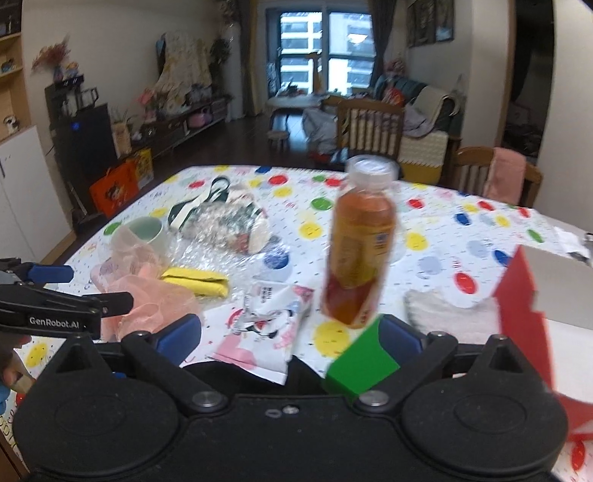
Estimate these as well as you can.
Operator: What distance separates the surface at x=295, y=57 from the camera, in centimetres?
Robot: I'd estimate 424 centimetres.
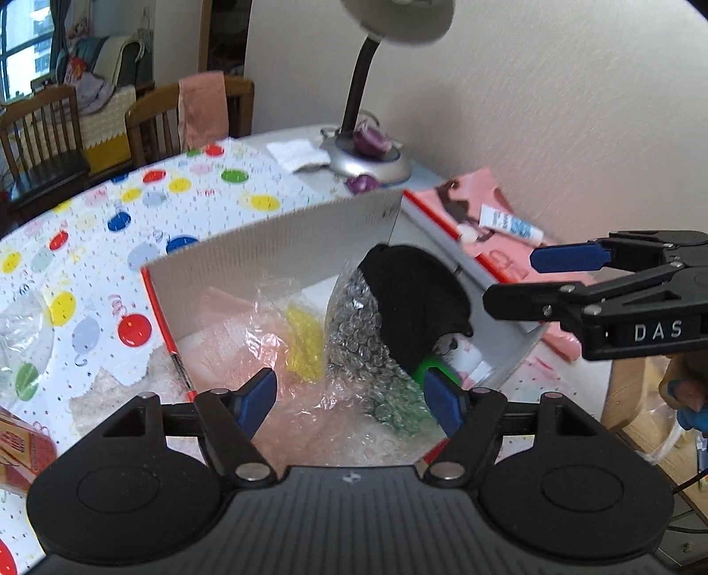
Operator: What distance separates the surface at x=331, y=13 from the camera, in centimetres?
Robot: I'd estimate 61 centimetres.
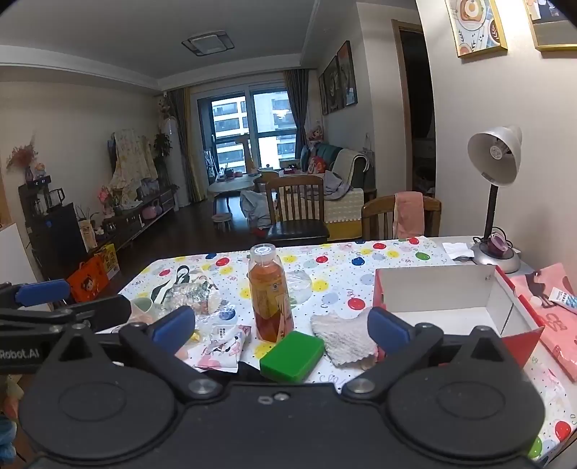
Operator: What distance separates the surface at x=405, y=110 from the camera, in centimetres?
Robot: I'd estimate 196 centimetres.
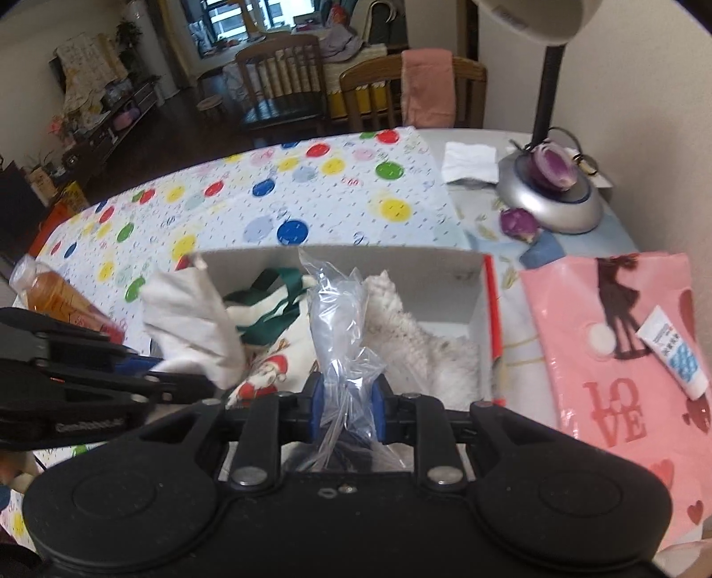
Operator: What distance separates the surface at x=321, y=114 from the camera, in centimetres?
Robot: I'd estimate 134 centimetres.
